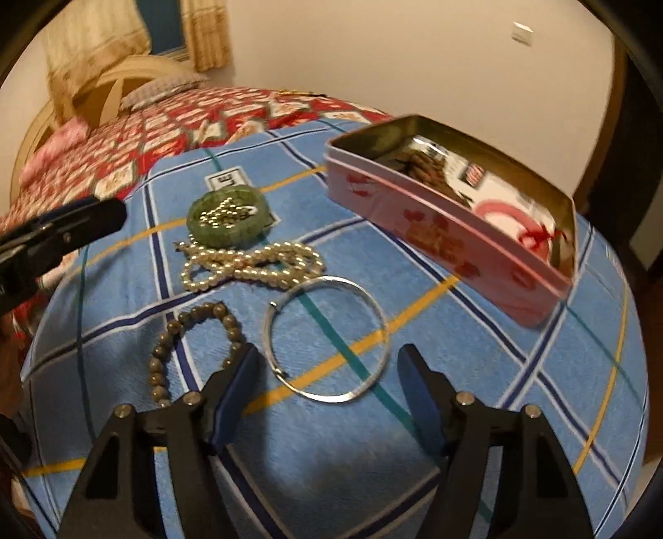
Query: distance camera the pink tin at x=447, y=232
Measure in mm.
Result: 140 mm
Query: In the actual world, the point at x=221, y=266 is how far from the pink tin at x=447, y=232? Measure in mm.
Result: 143 mm
Query: Estimate the camera's range to the point at x=371, y=127. Measure in mm.
Result: 198 mm
Query: the depth at the point at x=144, y=292? Measure in mm.
Result: 140 mm
Query: I'd like the distance from the camera to the point at x=442, y=317. Measure in mm.
Result: 135 mm
